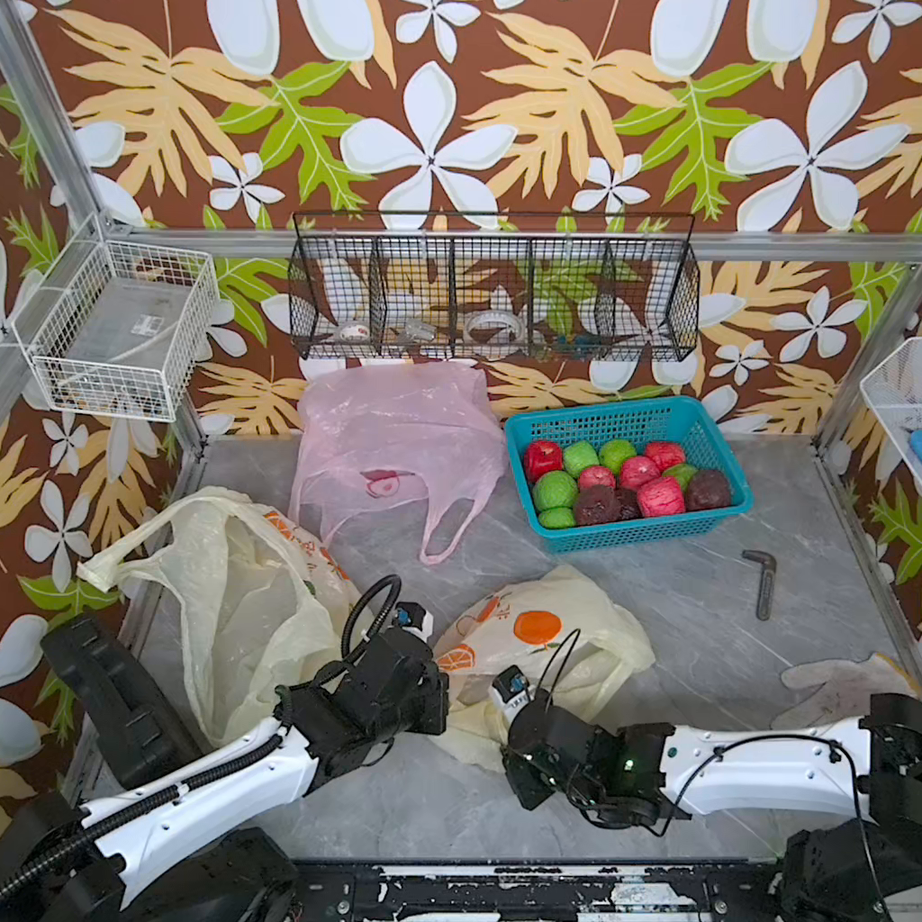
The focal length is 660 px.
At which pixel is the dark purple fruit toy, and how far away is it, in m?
(599, 503), 0.993 m
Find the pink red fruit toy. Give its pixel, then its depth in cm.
(595, 474), 108.9 cm
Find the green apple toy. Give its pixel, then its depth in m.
(614, 453), 1.133 m
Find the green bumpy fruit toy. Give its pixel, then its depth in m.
(580, 456), 1.119 m
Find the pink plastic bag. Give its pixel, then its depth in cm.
(443, 425), 109.6 cm
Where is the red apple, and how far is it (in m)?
(540, 456), 1.112 m
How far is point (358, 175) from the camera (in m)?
0.886
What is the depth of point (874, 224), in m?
0.946
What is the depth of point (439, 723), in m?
0.743
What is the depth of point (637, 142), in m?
0.850
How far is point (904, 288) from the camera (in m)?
1.005
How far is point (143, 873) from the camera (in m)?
0.450
